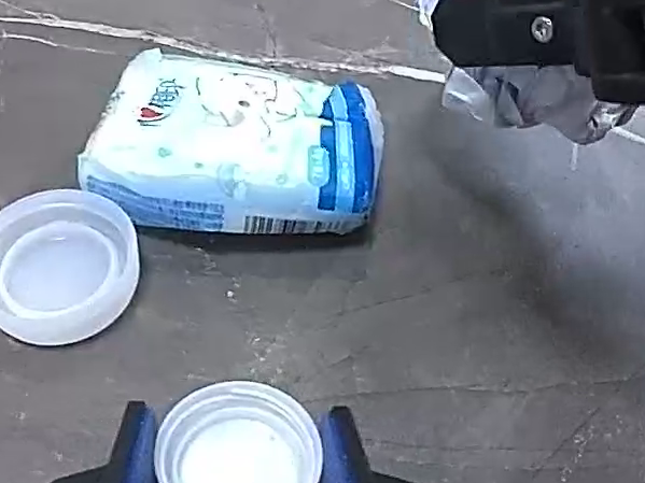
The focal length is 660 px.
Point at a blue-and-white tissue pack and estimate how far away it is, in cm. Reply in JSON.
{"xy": [196, 143], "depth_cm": 15.7}
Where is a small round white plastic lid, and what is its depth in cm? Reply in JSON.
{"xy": [238, 454], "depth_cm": 12.4}
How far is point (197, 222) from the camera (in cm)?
15.5
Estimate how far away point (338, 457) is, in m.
0.109
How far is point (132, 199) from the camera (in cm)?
15.5
